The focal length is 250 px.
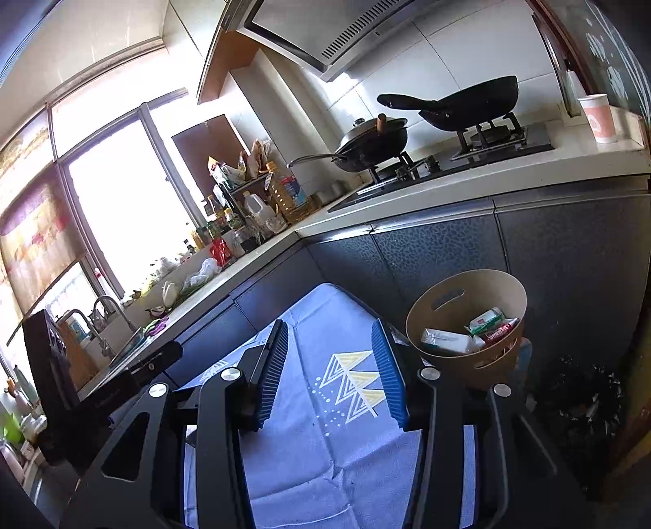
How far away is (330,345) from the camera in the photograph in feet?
1.365

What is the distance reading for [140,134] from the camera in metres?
1.152

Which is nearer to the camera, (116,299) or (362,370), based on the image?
(362,370)

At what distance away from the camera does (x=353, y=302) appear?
499 millimetres

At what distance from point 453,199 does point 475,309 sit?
231mm

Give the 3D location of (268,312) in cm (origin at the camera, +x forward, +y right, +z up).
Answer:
(94.6, -23.0, -17.9)

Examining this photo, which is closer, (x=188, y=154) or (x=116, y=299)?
(x=116, y=299)

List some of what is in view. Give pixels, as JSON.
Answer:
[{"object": "tan trash bin", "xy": [468, 326]}]

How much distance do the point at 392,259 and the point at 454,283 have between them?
0.929ft

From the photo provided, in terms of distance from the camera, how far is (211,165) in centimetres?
122.3

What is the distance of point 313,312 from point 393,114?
0.920 metres

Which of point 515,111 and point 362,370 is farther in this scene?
point 515,111

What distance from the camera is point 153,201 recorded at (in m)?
1.240

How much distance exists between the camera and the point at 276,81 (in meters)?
1.104

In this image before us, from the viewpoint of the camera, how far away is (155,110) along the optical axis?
3.885ft

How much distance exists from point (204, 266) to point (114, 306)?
608 millimetres

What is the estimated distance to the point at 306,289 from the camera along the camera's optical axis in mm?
1044

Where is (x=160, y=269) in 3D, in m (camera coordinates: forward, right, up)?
(1.163, -0.924, -0.015)
